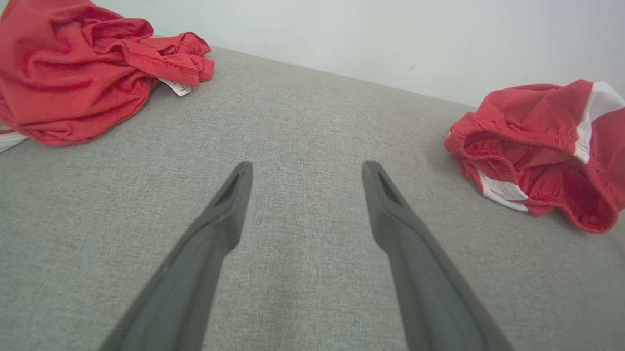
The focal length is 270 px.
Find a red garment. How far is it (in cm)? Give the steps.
Position in the image: (537, 117)
Opposite edges: (536, 84), (549, 212)
Apparent size = √((549 − 536)² + (212 − 84)²) = 129 px
Physical size ≈ 13.4 cm
Distance from the camera = focal length × physical size ÷ apparent size = 270 × 13.4 ÷ 129 = 28.0 cm
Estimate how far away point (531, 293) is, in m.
0.210
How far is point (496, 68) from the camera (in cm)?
62.4
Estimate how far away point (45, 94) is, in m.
0.206
